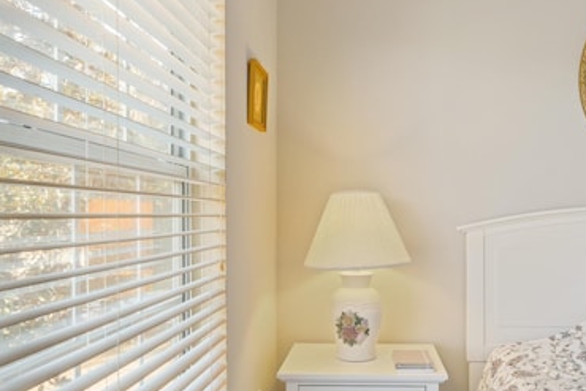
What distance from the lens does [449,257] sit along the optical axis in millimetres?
2290

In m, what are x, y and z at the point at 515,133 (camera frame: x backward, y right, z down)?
(-2.27, 1.03, -0.29)

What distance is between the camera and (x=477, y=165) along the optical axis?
7.51ft

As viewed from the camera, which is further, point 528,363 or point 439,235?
point 439,235

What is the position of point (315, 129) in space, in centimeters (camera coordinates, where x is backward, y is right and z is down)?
(-241, 12, -30)

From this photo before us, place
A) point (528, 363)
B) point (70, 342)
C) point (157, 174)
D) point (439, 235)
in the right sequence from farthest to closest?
point (439, 235) > point (528, 363) > point (157, 174) > point (70, 342)

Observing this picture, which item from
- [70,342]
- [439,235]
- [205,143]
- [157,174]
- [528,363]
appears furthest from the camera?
[439,235]

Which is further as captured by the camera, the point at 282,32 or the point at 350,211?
the point at 282,32

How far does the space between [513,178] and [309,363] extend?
1.23 m

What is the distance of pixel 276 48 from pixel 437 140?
33.7 inches

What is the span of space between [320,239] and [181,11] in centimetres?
108

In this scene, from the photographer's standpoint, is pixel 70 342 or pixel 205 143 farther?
pixel 205 143

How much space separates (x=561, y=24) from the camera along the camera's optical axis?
7.39 ft

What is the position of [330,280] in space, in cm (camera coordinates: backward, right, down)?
(-239, 18, 40)

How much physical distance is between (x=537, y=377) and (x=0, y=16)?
1837mm

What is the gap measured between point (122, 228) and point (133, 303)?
6.3 inches

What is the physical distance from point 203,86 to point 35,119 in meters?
0.73

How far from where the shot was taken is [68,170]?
3.10ft

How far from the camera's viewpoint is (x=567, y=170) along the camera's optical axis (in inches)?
87.5

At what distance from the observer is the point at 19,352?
70 cm

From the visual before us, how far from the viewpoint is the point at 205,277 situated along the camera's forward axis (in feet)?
4.76

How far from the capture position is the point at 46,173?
90 cm

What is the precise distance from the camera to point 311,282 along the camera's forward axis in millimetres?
2401
